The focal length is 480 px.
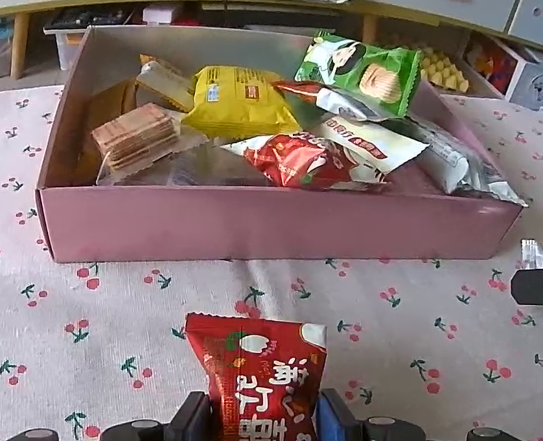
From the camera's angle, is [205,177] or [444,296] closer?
[205,177]

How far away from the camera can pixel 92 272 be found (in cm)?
21.4

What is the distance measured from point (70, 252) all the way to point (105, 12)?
37.06 inches

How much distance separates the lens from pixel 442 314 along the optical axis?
9.26 inches

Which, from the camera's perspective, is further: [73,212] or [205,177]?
[205,177]

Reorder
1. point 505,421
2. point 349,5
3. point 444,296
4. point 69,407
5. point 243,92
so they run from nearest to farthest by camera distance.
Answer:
point 69,407
point 505,421
point 444,296
point 243,92
point 349,5

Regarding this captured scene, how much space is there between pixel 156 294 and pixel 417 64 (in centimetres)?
20.5

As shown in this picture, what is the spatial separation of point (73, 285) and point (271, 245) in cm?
9.6

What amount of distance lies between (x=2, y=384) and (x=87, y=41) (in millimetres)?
234

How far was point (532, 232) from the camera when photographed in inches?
12.04

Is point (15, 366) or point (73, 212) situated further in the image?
point (73, 212)

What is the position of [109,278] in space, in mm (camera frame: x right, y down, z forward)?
(-74, 25, 213)

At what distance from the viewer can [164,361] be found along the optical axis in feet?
0.613

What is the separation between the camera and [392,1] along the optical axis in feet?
3.517

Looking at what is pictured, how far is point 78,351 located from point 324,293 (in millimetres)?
118

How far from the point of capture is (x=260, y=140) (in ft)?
0.747

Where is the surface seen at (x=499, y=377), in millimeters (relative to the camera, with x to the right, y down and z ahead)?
(114, 74, 210)

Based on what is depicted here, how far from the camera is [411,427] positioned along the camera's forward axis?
93mm

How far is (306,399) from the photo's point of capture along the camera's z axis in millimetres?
135

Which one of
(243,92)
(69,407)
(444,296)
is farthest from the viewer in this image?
(243,92)

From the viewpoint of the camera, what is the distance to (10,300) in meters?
0.196

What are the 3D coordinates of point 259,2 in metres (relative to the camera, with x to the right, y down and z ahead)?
(-0.024, -0.493, 1.007)

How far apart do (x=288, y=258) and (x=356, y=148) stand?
0.072 m
